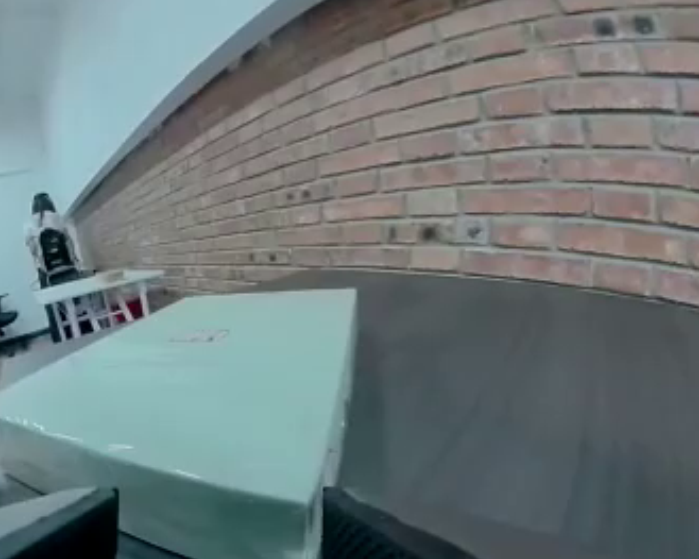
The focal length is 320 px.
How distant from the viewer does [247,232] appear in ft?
3.597

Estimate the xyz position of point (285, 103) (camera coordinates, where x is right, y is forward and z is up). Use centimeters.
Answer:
(-14.9, 88.6, 50.8)

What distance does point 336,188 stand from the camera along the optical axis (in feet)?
2.816

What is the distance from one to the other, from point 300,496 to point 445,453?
0.149 meters

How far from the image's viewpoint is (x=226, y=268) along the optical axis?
3.973ft

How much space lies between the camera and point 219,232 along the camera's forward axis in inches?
46.94

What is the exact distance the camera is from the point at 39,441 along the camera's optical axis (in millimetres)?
82

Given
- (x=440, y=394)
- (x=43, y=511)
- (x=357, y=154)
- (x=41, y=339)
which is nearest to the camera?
(x=43, y=511)

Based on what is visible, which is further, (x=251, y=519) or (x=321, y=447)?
(x=321, y=447)

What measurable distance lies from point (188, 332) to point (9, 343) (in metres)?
4.212

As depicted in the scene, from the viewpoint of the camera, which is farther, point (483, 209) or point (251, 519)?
point (483, 209)

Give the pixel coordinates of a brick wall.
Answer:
[644,113]

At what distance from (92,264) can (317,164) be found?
3080mm

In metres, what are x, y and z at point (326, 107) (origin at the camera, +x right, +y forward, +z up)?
(-0.036, 0.821, 0.442)

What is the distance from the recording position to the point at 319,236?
922 millimetres

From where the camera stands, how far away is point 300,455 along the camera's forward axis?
4.00 inches

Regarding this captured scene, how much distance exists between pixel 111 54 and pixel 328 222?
4.872 feet

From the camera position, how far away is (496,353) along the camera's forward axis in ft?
1.161
